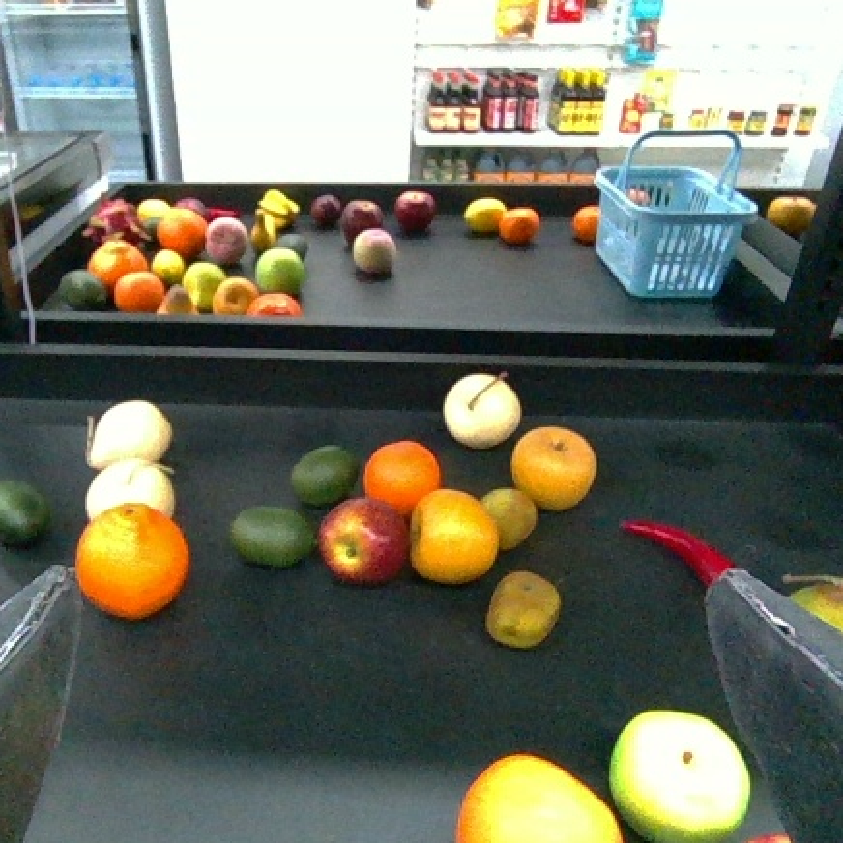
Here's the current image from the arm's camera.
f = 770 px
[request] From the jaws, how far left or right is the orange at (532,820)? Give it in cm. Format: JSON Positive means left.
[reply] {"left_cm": -11.1}
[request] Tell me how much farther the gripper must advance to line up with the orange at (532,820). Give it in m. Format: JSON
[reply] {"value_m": 0.192}
